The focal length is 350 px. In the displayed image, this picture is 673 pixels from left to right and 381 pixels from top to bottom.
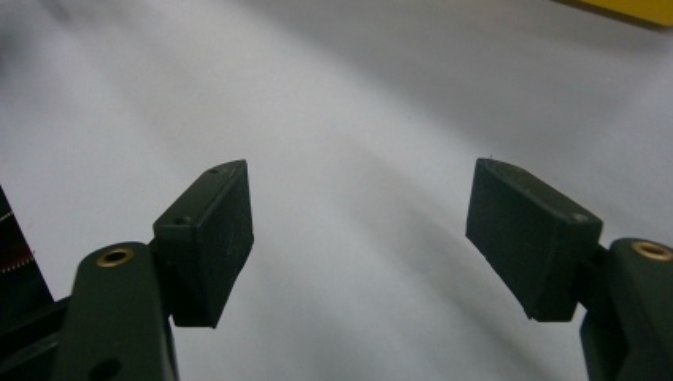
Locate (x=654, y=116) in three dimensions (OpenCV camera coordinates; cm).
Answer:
(11.5, -2.7, 12.3)

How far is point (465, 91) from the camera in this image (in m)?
0.15

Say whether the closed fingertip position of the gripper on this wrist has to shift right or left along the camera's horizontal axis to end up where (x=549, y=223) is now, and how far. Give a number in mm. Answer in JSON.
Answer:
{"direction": "right", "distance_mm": 36}

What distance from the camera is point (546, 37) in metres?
0.15

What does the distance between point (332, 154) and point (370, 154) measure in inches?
0.72

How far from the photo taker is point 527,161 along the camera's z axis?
13.2cm

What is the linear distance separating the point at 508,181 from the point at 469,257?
4.6cm

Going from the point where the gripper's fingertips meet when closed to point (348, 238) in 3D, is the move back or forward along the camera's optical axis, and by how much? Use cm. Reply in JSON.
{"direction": "forward", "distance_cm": 2.9}

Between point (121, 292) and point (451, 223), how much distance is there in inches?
4.26

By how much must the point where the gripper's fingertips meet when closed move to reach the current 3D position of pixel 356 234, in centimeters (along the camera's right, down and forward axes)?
(0.0, 0.9, 2.9)

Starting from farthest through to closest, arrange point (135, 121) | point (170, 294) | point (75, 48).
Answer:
point (75, 48) → point (135, 121) → point (170, 294)

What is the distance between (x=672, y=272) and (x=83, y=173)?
0.864 feet

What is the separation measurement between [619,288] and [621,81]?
0.11m

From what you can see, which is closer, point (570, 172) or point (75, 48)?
point (570, 172)

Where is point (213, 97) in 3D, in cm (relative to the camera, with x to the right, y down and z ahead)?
(-7.1, -5.5, 20.1)

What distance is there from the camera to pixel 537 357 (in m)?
0.11

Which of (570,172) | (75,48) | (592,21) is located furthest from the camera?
(75,48)

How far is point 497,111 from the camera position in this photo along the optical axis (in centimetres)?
14.3

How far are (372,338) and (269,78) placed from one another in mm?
145

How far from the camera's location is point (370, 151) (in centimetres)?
15.4

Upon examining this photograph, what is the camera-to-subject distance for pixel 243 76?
0.20 meters

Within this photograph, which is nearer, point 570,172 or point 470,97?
point 570,172

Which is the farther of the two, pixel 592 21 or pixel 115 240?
pixel 115 240

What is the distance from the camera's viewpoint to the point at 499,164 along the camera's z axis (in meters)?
0.10

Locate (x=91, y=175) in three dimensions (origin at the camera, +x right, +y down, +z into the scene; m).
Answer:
(-0.148, -0.010, 0.208)

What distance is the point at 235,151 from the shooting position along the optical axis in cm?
17.9

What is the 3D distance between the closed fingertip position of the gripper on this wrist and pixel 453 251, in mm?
40
